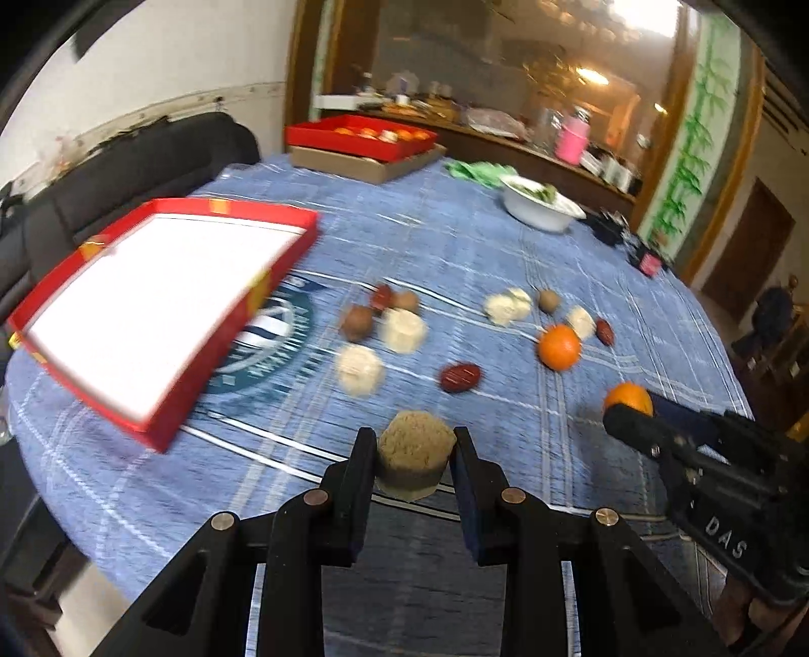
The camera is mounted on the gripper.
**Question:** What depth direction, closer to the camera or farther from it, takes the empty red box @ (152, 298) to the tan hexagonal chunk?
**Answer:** closer

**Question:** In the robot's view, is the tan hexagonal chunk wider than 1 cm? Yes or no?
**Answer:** yes

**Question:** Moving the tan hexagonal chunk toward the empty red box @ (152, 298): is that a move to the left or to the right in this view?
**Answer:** left

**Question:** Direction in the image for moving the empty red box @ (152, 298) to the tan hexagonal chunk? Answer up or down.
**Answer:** down

